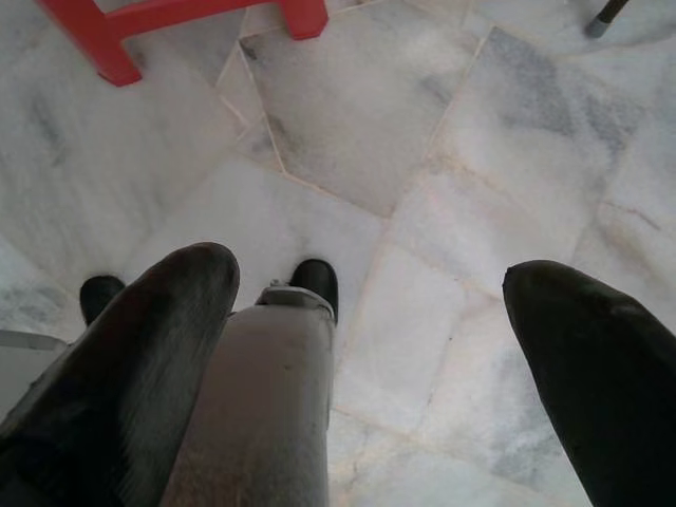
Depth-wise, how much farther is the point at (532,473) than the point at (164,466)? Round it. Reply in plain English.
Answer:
The range offset of the point at (532,473) beyond the point at (164,466) is 58 centimetres.
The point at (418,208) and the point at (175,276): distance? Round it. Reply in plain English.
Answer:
Going straight from the point at (418,208) to the point at (175,276) covers 57 centimetres.
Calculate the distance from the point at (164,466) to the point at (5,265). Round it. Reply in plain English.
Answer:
The point at (164,466) and the point at (5,265) sit about 71 centimetres from each other.
